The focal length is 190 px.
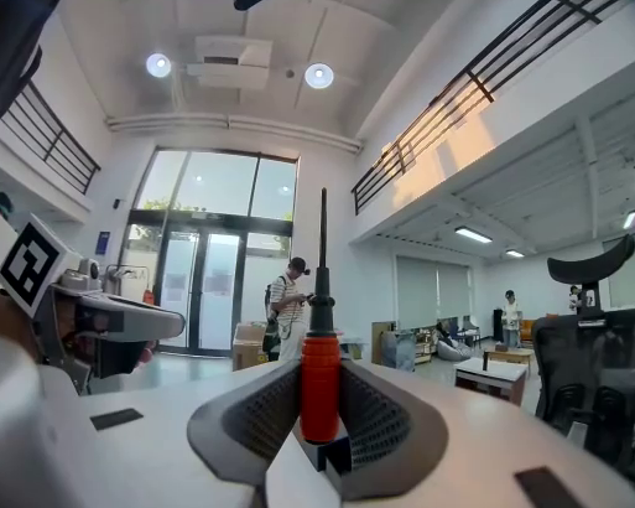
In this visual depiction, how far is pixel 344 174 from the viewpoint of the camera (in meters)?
4.26

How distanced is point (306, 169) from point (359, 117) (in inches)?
69.88

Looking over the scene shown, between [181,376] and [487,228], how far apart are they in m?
6.18

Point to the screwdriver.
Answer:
[318,379]

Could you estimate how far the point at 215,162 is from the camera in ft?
12.12

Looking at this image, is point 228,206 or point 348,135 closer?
point 228,206

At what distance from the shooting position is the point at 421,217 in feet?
10.20

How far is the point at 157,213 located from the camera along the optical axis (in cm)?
313.6

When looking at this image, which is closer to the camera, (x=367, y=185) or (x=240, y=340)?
(x=240, y=340)

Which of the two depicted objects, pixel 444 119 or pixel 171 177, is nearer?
pixel 444 119

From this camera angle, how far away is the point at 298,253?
3.57 m

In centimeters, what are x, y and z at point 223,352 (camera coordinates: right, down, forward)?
(-179.5, 184.0, 304.7)

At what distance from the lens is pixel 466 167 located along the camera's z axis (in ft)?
4.90

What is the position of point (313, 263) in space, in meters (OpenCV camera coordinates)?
(-0.073, 0.181, 3.606)

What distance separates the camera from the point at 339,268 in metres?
3.73

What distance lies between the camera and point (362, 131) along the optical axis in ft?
12.70

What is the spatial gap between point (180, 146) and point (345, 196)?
4.00m

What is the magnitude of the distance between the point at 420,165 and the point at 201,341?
4.54 meters
